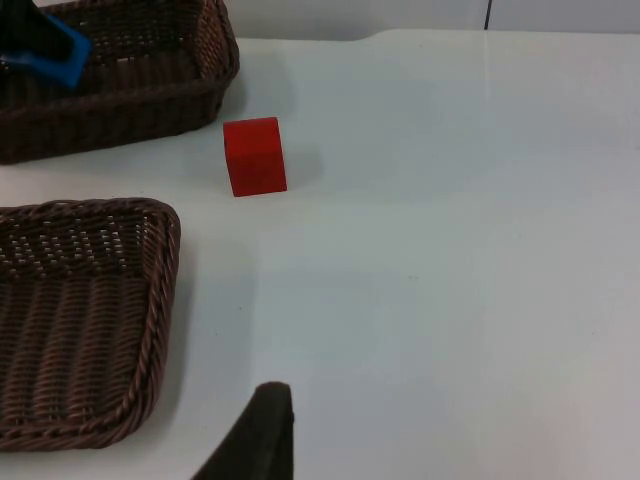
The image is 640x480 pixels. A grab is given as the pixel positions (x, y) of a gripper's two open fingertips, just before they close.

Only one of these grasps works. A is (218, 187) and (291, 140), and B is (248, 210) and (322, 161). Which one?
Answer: A

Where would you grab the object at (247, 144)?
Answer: [[217, 167], [294, 157]]

